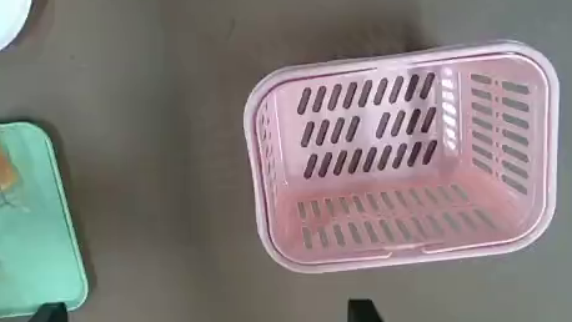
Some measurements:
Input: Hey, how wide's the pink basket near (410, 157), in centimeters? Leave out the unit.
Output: 27.3
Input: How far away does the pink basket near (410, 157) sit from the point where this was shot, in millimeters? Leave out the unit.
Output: 589
